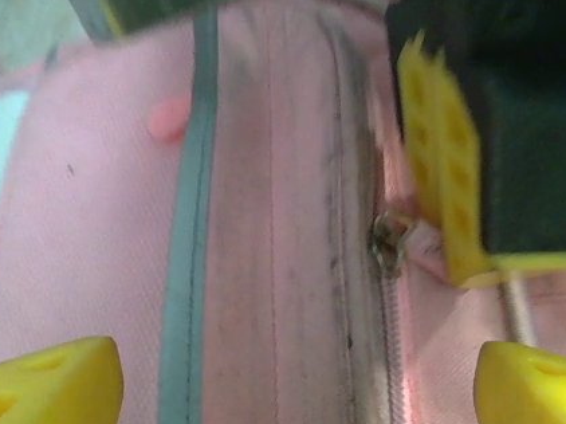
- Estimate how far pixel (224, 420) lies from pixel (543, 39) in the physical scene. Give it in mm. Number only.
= 110
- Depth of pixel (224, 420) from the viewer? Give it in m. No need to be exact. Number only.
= 0.13
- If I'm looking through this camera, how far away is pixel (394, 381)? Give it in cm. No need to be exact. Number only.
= 13
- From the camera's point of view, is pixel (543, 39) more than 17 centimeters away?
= No.
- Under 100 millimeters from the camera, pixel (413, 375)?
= No.
